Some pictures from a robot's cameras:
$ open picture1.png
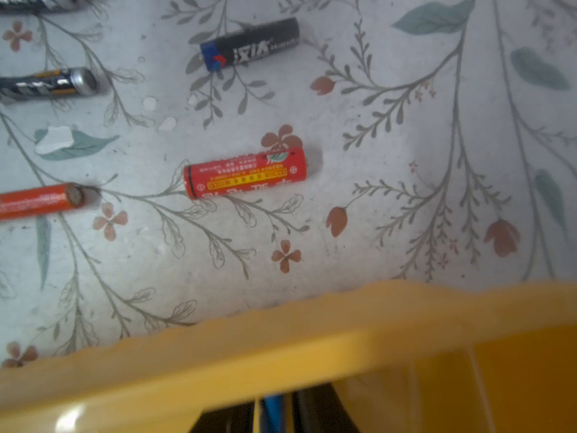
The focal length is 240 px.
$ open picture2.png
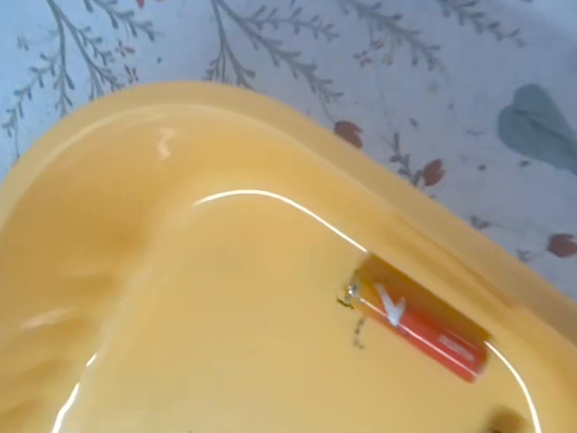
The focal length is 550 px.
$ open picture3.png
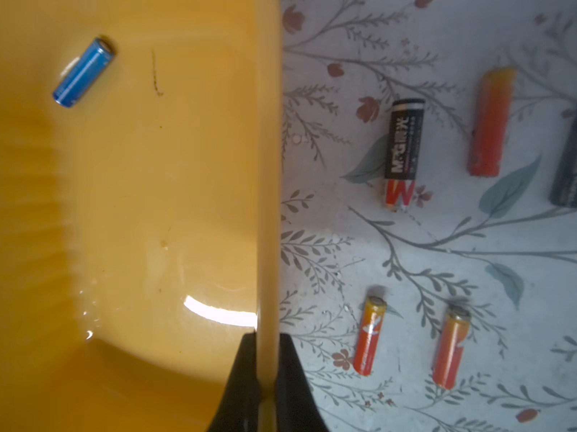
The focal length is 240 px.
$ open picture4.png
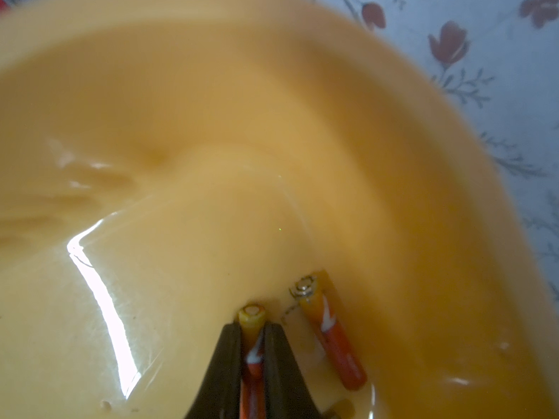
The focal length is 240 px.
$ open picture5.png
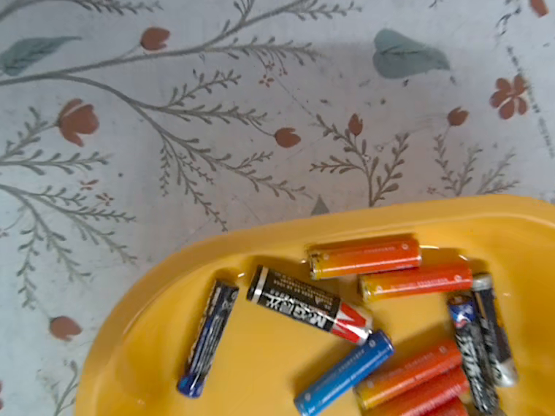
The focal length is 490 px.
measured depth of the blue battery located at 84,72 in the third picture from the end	0.123 metres
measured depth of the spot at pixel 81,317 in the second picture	0.177 metres
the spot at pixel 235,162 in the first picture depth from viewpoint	0.096 metres
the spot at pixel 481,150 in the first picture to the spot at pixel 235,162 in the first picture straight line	0.116 metres
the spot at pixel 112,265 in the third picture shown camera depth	0.152 metres
